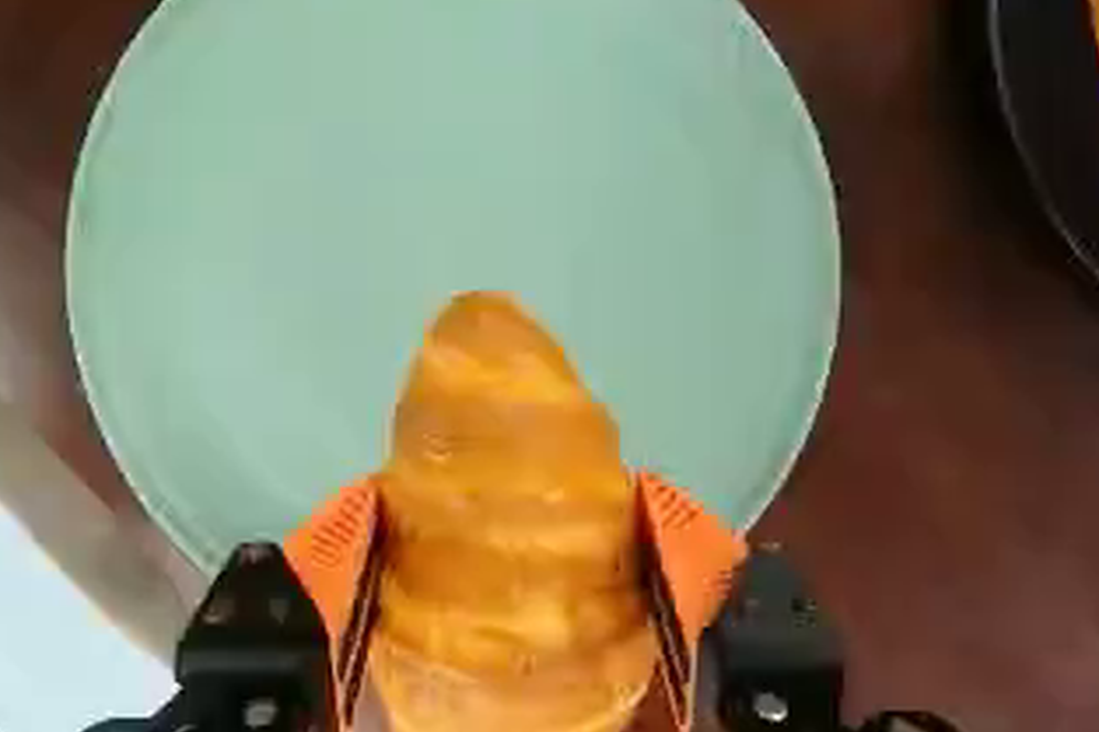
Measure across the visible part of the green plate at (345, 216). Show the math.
Real size ~ 25.3 cm
Opposite edges: (71, 238), (828, 178)
Size in the image = sqrt((828 - 71)**2 + (238 - 178)**2) = 759 px
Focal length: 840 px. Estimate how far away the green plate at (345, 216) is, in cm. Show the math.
Depth = focal length * real size / size in the image = 840 * 25.3 / 759 = 28.0 cm
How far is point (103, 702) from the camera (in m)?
1.180
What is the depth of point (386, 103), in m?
0.278
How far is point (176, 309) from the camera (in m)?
0.294
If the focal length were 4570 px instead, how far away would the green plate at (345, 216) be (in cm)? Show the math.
Depth = focal length * real size / size in the image = 4570 * 25.3 / 759 = 152.3 cm
